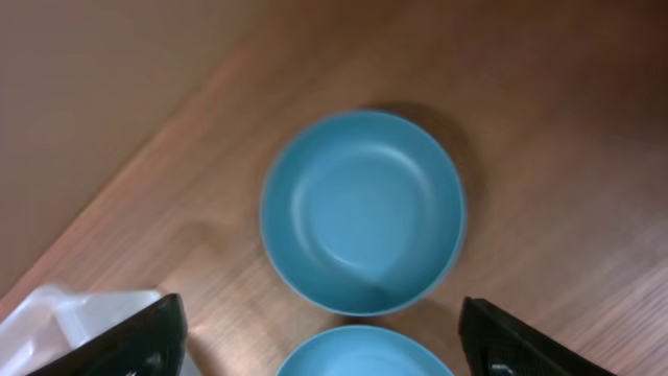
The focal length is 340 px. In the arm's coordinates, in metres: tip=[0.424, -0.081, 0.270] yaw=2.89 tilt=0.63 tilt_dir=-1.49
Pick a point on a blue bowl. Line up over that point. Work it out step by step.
Blue bowl: pixel (362, 210)
Where the gripper would land: (393, 262)
Error right in the image: about -0.032 m
Error up in the image: about 0.056 m
Image right, in the arm's axes = (cos(yaw), sin(yaw)) = (cos(2.89), sin(2.89)) = (-0.969, 0.249)
Image up, in the arm's axes = (-sin(yaw), cos(yaw)) = (-0.249, -0.969)
Move = error right * image right + error up * image up = -0.032 * (-0.969, 0.249) + 0.056 * (-0.249, -0.969) = (0.017, -0.062) m
New position = tip + move = (0.424, -0.081) + (0.017, -0.062) = (0.441, -0.143) m
Length of the move = sqrt(0.017^2 + (-0.062)^2) = 0.064 m
Lined up to begin with (within 0.02 m)? 0.064 >= 0.02, so no
